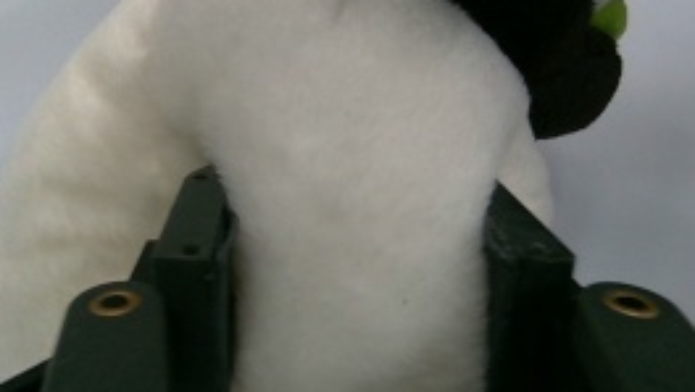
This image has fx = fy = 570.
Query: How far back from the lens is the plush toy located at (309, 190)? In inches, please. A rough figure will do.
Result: Roughly 3 in from the viewpoint.
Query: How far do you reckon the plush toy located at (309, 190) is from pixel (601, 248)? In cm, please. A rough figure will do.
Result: They're about 18 cm apart.
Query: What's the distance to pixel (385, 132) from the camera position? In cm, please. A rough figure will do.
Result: Close to 11 cm.
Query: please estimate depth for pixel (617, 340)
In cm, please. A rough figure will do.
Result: Estimated at 7 cm.
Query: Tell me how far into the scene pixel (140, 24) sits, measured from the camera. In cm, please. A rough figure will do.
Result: It's about 12 cm away.
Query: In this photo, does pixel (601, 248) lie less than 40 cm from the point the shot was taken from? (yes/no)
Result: yes
